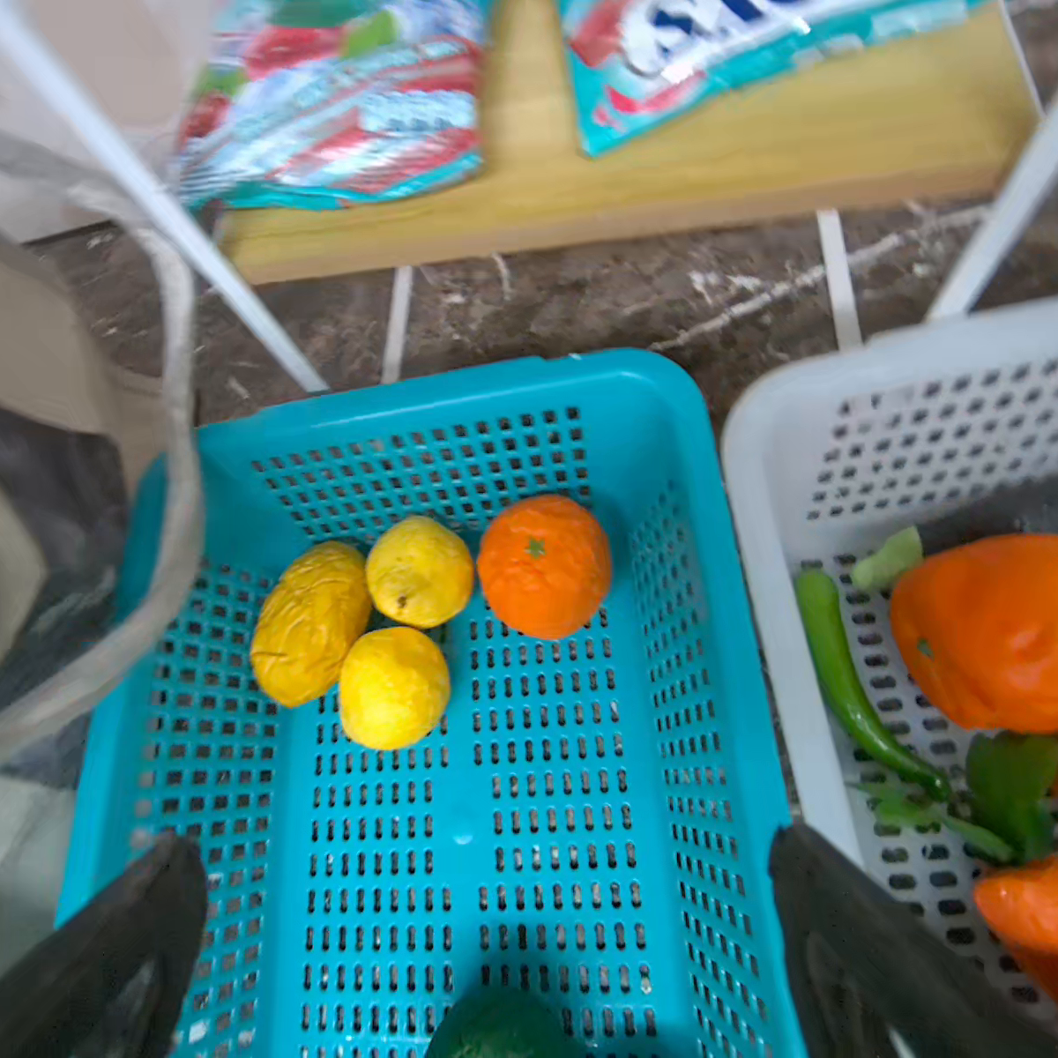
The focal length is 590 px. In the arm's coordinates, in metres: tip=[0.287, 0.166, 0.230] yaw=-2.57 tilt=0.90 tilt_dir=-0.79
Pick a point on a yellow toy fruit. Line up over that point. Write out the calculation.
Yellow toy fruit: at (422, 560)
Going straight down, the gripper lands at: (596, 815)
Gap right in the image ≈ -0.073 m
Gap up in the image ≈ 0.110 m
Image right, in the arm's axes = (cos(yaw), sin(yaw)) = (cos(-2.57), sin(-2.57)) = (-0.841, -0.541)
Image up, in the arm's axes = (-sin(yaw), cos(yaw)) = (0.541, -0.841)
Move = gap right × image right + gap up × image up = -0.073 × (-0.841, -0.541) + 0.110 × (0.541, -0.841) = (0.121, -0.053) m
New position = tip + move = (0.287, 0.166) + (0.121, -0.053) = (0.408, 0.113) m
Distance to move = √(0.121² + (-0.053)²) = 0.132 m
Lined up already (within 0.02 m)? 0.132 ≥ 0.02, so no
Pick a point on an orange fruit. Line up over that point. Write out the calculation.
Orange fruit: at (546, 563)
Going straight down, the gripper lands at: (596, 815)
Gap right in the image ≈ -0.011 m
Gap up in the image ≈ 0.102 m
Image right, in the arm's axes = (cos(yaw), sin(yaw)) = (cos(-2.57), sin(-2.57)) = (-0.841, -0.541)
Image up, in the arm's axes = (-sin(yaw), cos(yaw)) = (0.541, -0.841)
Move = gap right × image right + gap up × image up = -0.011 × (-0.841, -0.541) + 0.102 × (0.541, -0.841) = (0.064, -0.080) m
New position = tip + move = (0.287, 0.166) + (0.064, -0.080) = (0.351, 0.086) m
Distance to move = √(0.064² + (-0.080)²) = 0.102 m
Lined up already (within 0.02 m)? 0.102 ≥ 0.02, so no
